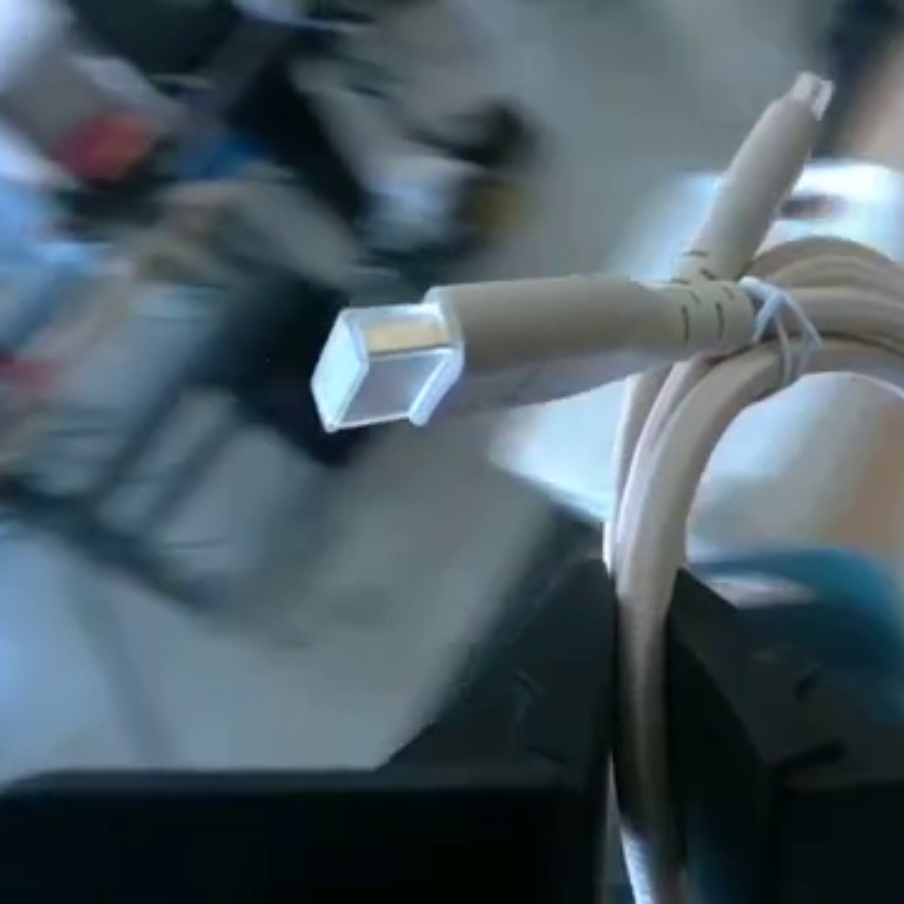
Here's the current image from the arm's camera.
<question>What's the straight-line gap from fingertip to the tan coil at pixel (641, 639)? Use a full sentence.</question>
<answer>The Euclidean distance from the gripper fingertips to the tan coil at pixel (641, 639) is 18 millimeters.</answer>
